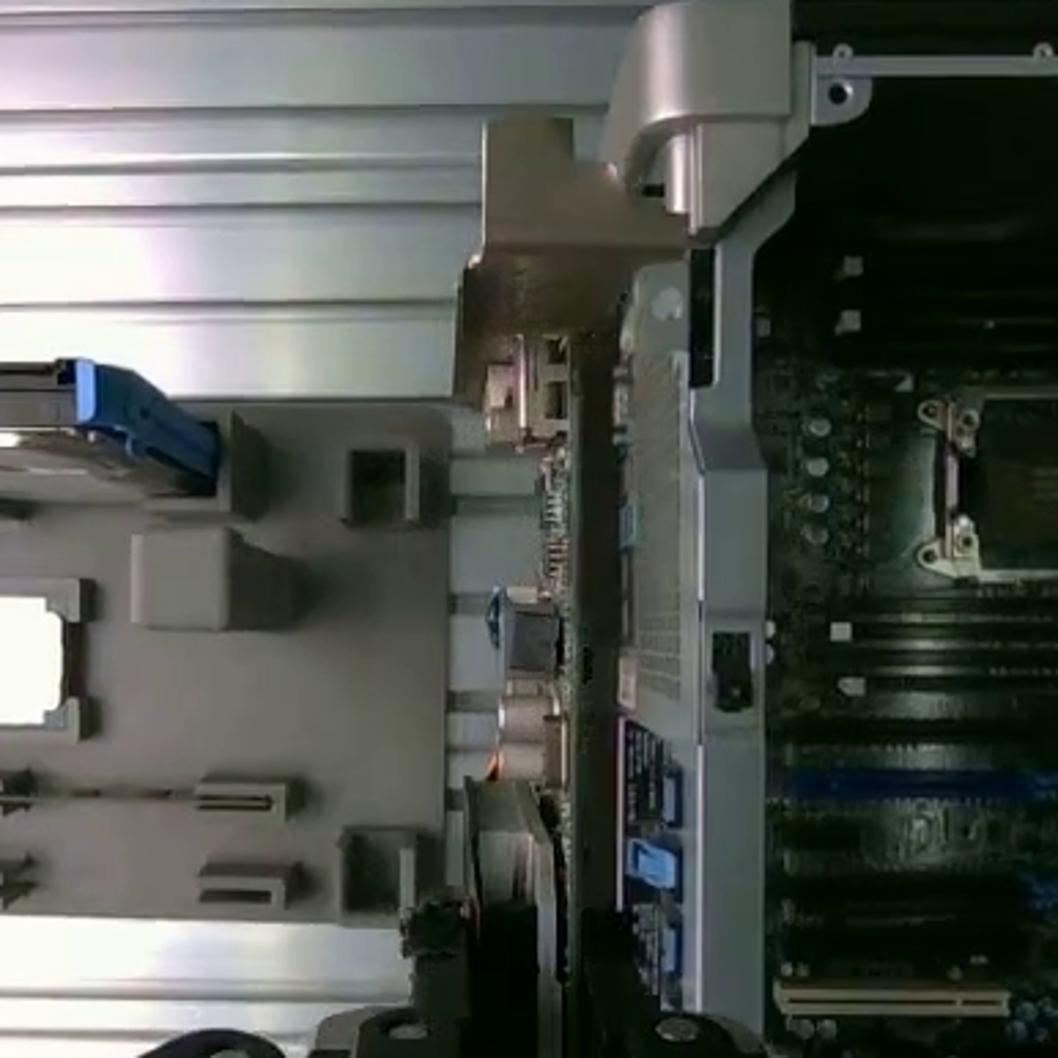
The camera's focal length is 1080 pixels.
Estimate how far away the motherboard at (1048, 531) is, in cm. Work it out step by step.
Physical size ≈ 30.7 cm
Edge pixels: (1048, 245), (1048, 1040)
Size in the image = 1040 - 245 = 795 px
Depth = focal length × physical size / size in the image = 1080 × 30.7 / 795 = 41.7 cm
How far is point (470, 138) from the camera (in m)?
0.433
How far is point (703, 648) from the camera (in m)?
0.270
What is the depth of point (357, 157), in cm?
43.5
